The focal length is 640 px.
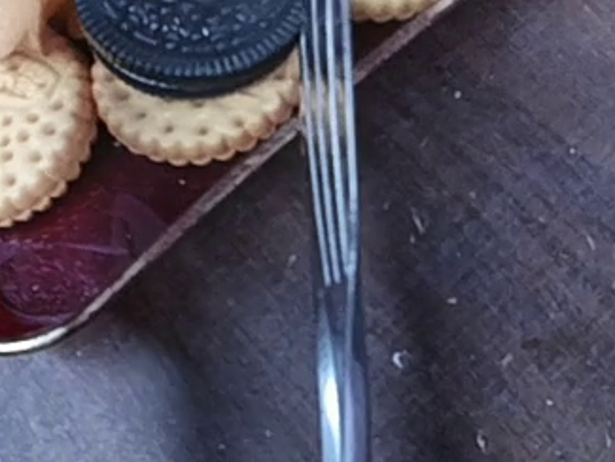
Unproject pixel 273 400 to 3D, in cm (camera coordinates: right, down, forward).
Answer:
(-0.7, 3.3, 12.1)

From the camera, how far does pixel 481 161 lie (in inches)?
5.09

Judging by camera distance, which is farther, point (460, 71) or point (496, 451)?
point (460, 71)

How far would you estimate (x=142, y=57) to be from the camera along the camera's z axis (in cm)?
11.0

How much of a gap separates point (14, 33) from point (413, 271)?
0.306ft

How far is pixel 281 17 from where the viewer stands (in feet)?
0.363

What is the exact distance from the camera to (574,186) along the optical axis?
0.413ft

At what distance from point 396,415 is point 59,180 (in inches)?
3.26

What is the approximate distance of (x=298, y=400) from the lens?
0.395 feet

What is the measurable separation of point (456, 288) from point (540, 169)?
0.103ft

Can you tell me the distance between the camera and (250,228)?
0.428ft

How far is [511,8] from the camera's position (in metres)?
0.139

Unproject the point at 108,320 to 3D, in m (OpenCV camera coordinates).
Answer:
(-0.042, 0.018, 0.129)

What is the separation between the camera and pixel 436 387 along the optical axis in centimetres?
11.8

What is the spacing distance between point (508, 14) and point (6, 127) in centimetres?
11.4

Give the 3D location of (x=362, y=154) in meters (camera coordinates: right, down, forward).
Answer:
(0.011, -0.016, 0.132)

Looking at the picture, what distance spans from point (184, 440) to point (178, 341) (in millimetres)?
20

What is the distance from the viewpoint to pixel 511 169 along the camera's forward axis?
5.04 inches

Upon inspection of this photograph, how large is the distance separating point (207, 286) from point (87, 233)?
1.09 inches
